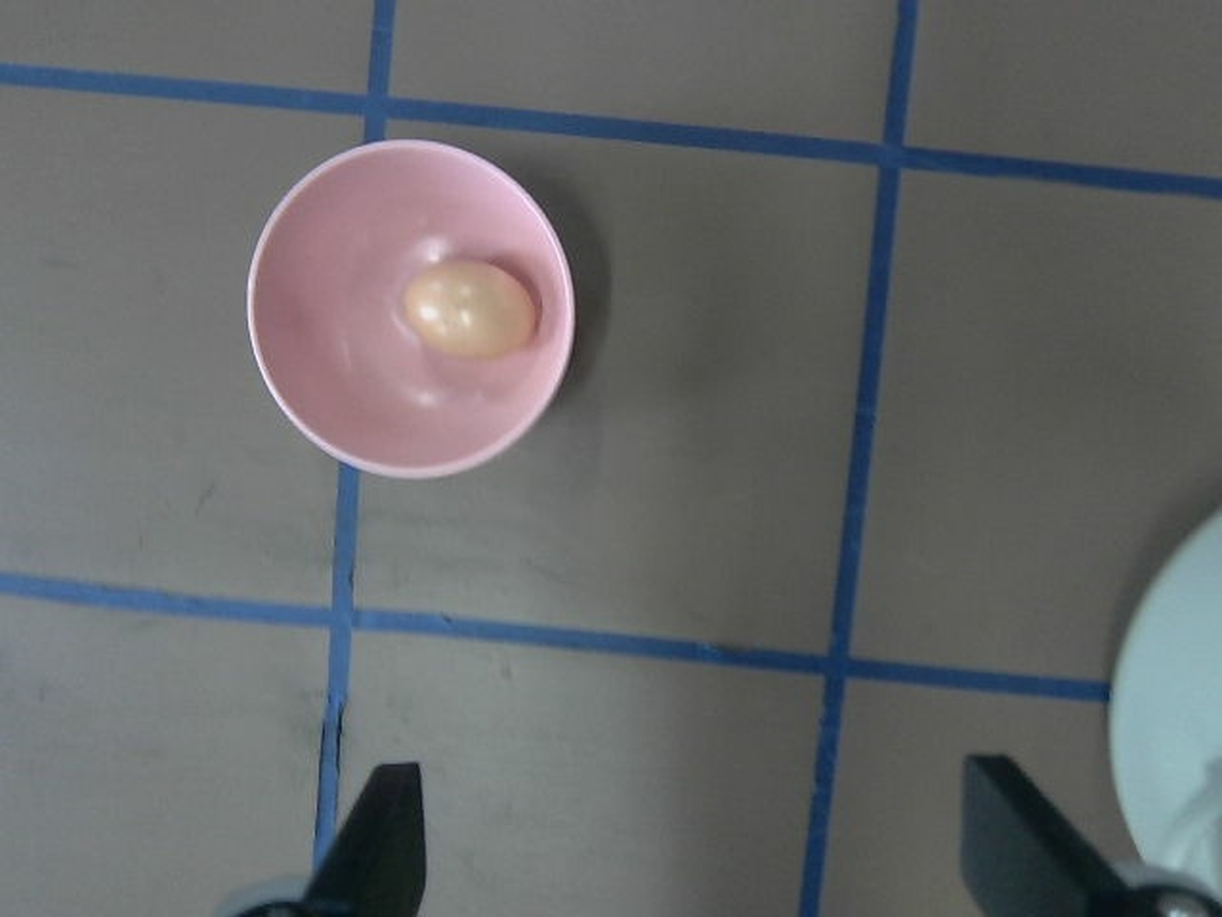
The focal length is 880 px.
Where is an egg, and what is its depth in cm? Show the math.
Pixel: (468, 306)
Edges: (403, 309), (537, 309)
Apparent size = 537 - 403 = 134 px
True size ≈ 5.9 cm
Distance = focal length × true size / apparent size = 880 × 5.9 / 134 = 38.7 cm
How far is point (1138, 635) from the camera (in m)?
0.39
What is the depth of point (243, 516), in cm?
42.5
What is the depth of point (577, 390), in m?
0.42
